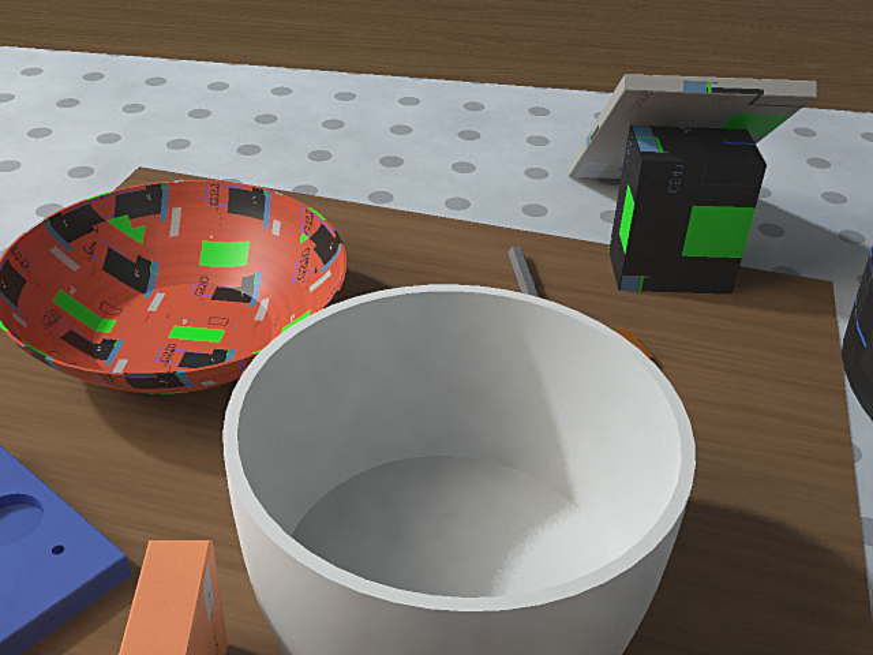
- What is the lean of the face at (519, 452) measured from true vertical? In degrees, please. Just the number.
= 12
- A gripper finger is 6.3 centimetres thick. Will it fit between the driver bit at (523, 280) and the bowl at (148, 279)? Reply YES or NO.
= YES
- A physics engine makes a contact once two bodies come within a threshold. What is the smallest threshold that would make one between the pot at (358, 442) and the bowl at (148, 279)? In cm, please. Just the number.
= 4.0
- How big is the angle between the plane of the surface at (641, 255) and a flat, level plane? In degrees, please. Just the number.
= 90
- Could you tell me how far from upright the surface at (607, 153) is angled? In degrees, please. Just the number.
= 48
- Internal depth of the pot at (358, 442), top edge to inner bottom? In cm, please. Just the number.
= 7.5
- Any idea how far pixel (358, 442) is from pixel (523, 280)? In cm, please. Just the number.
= 15.5
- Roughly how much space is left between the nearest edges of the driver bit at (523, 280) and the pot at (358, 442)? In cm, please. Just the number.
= 10.6
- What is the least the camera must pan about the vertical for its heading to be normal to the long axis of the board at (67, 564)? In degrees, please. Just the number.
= 40
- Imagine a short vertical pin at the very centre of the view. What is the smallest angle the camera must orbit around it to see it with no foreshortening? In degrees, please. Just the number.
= 37
